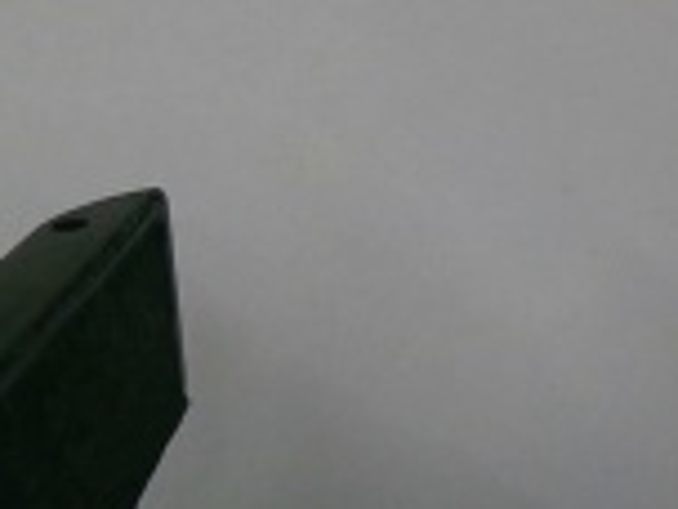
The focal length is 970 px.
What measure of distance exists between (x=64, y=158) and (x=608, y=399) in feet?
0.29

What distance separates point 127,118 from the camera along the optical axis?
158 mm

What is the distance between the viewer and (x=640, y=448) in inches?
5.48

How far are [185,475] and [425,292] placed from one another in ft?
0.14

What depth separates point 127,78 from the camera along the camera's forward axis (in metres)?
0.16

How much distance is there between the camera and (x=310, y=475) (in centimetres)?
13.1

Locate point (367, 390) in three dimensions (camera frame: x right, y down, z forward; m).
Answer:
(0.005, 0.019, 0.138)

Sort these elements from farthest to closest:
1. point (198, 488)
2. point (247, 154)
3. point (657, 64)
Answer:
point (657, 64)
point (247, 154)
point (198, 488)

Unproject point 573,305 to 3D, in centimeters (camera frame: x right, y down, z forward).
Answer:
(3.7, 0.8, 15.1)

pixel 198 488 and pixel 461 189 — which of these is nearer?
pixel 198 488

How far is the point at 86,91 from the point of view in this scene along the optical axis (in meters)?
0.16

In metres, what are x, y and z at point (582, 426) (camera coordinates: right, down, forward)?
(0.036, 0.025, 0.140)

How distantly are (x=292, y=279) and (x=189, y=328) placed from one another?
1.6 cm

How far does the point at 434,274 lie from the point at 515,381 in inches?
0.81

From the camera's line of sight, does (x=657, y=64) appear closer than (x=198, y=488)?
No

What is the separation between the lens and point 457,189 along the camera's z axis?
0.16 metres

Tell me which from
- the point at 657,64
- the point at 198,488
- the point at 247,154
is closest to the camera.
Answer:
the point at 198,488

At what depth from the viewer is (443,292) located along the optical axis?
0.487ft

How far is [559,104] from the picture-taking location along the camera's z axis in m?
0.17

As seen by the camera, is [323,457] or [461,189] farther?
[461,189]

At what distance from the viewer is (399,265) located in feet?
0.49
